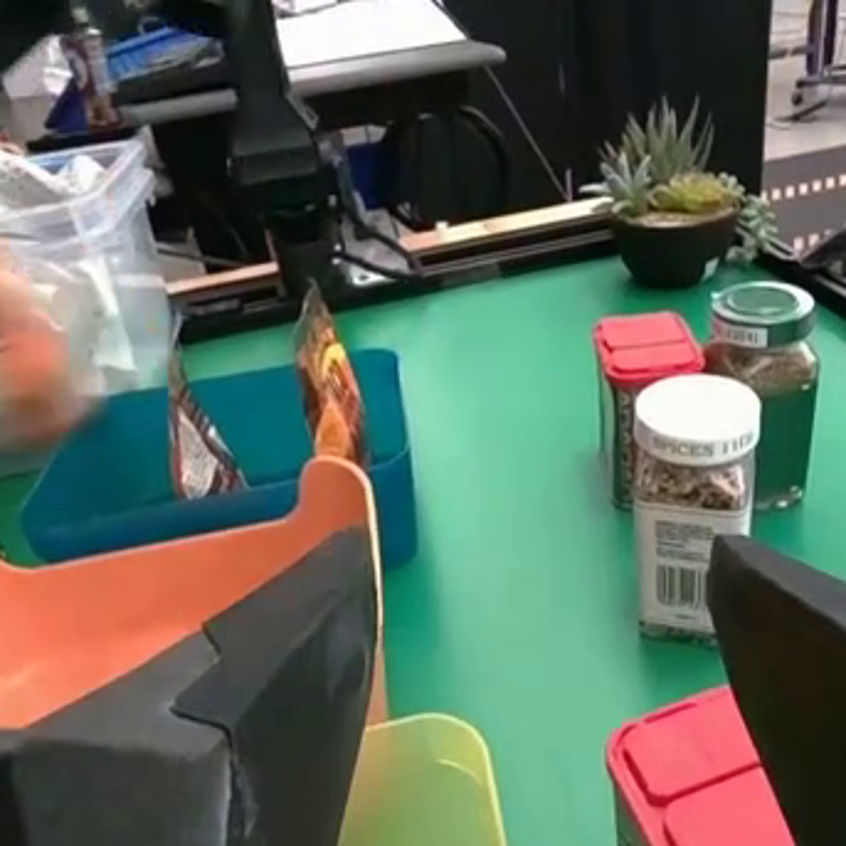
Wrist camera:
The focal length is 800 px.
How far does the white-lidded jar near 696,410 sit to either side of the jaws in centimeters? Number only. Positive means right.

7.0

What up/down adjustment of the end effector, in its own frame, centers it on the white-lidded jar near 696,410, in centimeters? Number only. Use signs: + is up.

-4.1

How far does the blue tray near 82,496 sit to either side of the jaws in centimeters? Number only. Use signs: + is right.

-21.7

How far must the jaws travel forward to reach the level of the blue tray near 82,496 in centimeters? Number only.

28.5

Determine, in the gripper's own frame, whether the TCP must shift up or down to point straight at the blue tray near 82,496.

down

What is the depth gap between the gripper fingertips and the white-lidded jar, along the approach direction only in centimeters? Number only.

17.9

